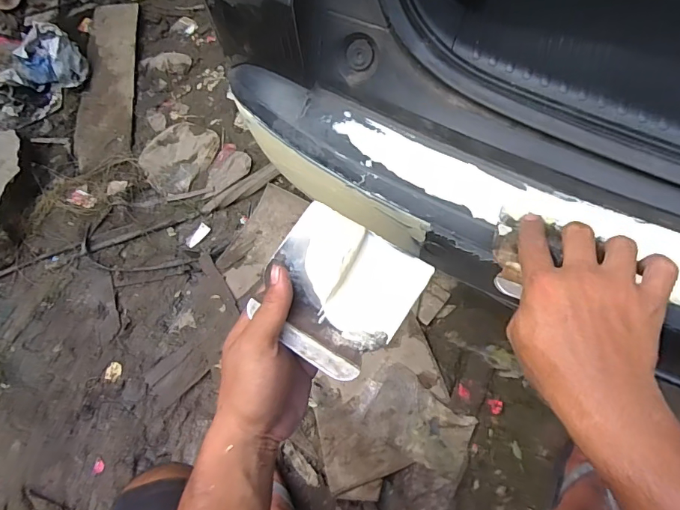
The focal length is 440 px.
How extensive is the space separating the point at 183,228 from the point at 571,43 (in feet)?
2.872

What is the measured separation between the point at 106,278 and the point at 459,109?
2.998ft

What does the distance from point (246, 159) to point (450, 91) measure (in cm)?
84.1

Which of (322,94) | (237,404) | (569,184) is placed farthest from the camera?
(322,94)

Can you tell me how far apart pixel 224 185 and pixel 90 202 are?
0.353m

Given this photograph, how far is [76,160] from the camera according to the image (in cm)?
115.9

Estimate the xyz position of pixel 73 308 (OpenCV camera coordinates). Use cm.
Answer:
(-63.8, 12.7, 99.2)

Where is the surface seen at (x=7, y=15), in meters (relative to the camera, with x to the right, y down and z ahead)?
(-1.119, -0.805, 1.381)

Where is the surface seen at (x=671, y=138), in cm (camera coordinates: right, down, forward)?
(26.6, -9.5, 39.2)

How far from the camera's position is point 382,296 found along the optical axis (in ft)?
1.174

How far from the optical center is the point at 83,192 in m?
1.105

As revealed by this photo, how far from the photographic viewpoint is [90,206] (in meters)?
1.100

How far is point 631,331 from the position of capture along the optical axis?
31.8cm

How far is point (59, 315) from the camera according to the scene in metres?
0.978

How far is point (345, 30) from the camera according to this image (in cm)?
45.0

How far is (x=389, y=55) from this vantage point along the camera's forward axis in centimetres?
44.3

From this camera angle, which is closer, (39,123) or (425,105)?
(425,105)

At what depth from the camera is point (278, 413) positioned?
12.68 inches

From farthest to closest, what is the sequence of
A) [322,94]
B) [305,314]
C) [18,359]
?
[18,359] > [322,94] > [305,314]

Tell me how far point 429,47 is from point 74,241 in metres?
0.987

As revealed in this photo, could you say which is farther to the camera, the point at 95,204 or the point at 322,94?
the point at 95,204

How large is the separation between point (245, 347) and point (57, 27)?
1521 mm
